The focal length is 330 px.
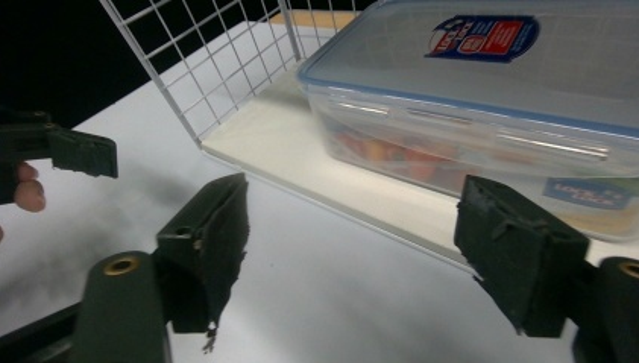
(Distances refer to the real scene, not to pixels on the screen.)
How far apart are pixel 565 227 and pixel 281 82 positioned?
30.9cm

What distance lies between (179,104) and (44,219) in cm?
18.1

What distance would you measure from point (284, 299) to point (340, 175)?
0.298 ft

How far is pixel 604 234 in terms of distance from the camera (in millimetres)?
156

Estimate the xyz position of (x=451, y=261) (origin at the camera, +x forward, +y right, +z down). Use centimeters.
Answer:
(18.1, 7.3, 4.4)

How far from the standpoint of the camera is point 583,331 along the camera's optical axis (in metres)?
0.06

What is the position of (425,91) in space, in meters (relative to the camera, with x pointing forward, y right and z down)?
(0.162, 0.052, -0.044)

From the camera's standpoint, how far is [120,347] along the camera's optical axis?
0.154 feet

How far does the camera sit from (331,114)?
0.671 ft

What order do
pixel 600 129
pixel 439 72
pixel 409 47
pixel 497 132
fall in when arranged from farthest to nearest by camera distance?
pixel 409 47
pixel 439 72
pixel 497 132
pixel 600 129

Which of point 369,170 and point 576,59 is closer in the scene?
point 576,59

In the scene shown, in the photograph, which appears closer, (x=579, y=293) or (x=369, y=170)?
(x=579, y=293)

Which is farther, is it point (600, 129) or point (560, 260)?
point (600, 129)

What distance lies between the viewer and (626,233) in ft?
0.51

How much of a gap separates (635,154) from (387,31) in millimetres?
151

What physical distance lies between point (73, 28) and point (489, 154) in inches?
23.75

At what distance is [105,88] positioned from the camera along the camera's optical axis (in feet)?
1.75

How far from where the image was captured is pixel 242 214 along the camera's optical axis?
0.09 m

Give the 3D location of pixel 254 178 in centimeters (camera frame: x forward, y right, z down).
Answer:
(27.1, -5.4, -0.2)

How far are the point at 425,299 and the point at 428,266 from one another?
0.065 feet

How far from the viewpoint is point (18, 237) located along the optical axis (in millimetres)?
288

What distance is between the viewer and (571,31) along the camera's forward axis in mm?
167

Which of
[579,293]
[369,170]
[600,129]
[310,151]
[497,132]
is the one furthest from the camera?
[310,151]
